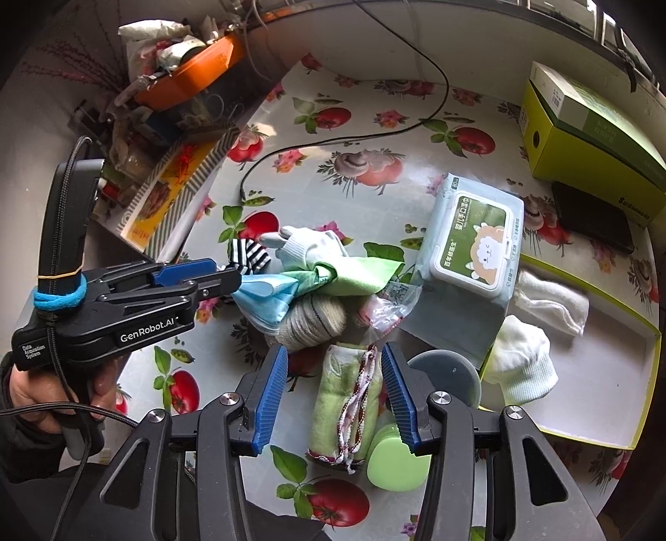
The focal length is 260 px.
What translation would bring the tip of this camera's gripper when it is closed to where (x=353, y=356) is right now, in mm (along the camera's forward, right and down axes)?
(87, 17, 28)

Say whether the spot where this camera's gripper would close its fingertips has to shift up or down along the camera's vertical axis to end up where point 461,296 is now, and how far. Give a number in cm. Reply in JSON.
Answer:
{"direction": "up", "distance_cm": 2.5}

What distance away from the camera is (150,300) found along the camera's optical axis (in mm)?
119

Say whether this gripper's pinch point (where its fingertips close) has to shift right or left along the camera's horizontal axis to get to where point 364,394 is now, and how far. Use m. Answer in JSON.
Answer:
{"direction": "right", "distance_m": 0.026}

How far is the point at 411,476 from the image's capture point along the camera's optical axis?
147 mm

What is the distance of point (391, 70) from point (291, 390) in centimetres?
56.8

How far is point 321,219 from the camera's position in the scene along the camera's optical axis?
318 millimetres

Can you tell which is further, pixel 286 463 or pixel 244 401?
pixel 286 463

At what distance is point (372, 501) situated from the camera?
0.622 feet

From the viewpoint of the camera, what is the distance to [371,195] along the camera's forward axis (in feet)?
1.01

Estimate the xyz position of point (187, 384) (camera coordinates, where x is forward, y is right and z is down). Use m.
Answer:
(0.295, -0.203, 0.141)

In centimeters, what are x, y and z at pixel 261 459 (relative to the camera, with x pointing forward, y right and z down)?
(23.5, -8.2, 20.3)

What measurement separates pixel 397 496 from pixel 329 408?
0.13m

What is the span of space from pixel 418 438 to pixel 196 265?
20.9 cm

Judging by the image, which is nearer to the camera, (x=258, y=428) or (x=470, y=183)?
(x=258, y=428)

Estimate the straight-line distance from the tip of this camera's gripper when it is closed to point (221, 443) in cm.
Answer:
8.0

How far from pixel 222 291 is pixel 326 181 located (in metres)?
0.23

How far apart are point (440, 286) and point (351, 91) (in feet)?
1.46

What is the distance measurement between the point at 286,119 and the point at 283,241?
0.30m

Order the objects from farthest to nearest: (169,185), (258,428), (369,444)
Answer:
(169,185) > (369,444) > (258,428)

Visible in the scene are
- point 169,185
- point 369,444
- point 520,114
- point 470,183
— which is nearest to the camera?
point 369,444

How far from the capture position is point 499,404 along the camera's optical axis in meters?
0.18

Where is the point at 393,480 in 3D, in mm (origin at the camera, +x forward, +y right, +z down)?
(149, 46, 150)

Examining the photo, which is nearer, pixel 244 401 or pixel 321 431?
pixel 244 401

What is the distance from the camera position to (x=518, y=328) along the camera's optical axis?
0.19m

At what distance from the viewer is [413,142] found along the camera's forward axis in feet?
1.07

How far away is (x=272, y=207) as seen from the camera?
0.35 metres
